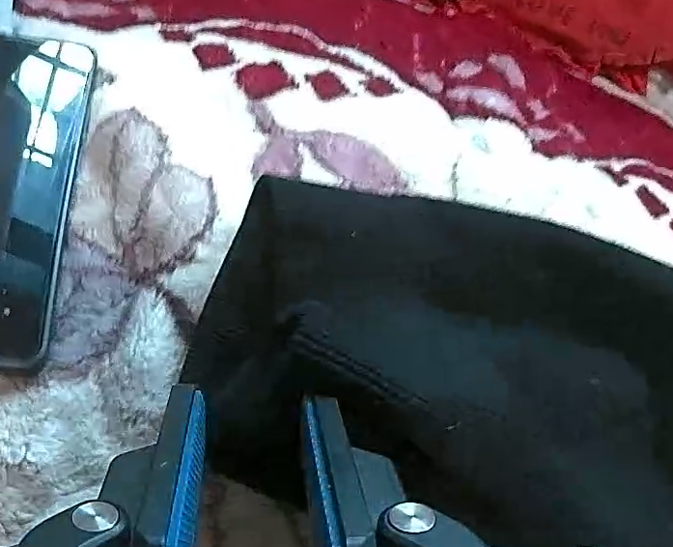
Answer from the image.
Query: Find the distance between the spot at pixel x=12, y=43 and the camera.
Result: 23.0 cm.
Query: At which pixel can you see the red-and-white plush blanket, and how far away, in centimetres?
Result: x=356, y=135, 26.7 cm
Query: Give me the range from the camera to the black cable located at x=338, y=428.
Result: I'd need a view that shows the black cable, and this one doesn't.
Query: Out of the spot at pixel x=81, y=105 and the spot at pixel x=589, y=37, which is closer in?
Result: The spot at pixel x=81, y=105.
